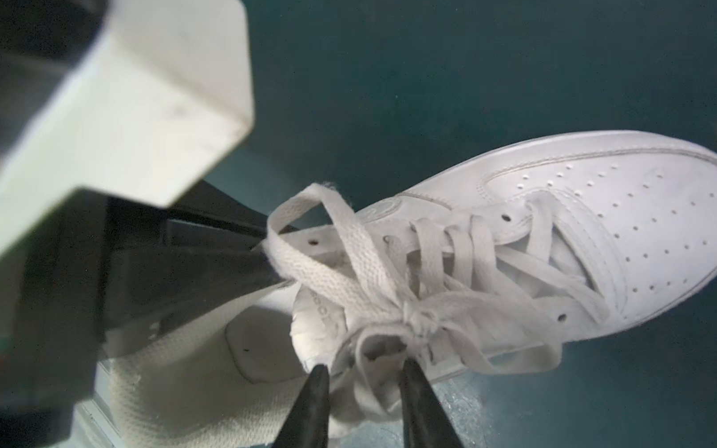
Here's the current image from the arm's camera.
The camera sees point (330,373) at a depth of 0.09m.
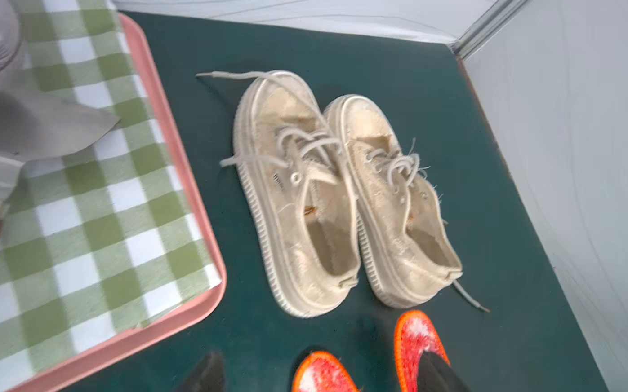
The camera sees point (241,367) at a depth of 0.27m.
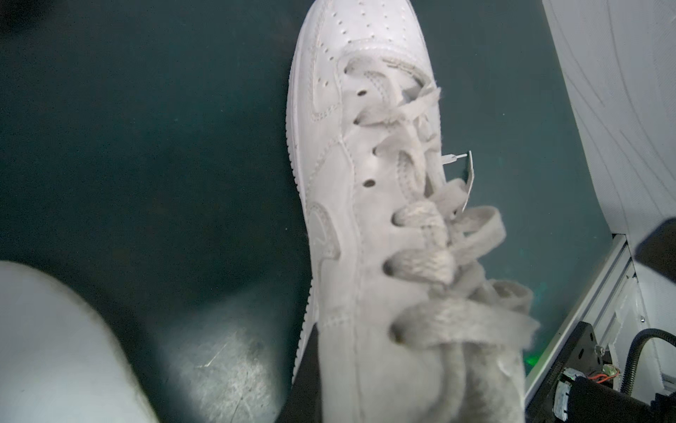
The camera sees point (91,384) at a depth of 0.10m.
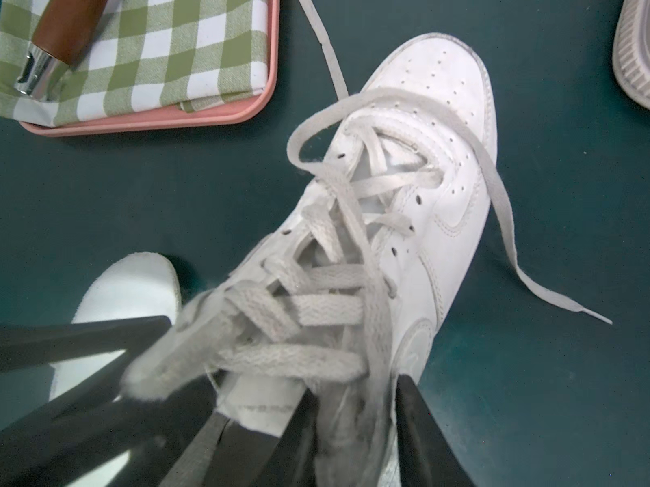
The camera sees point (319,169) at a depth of 0.11m.
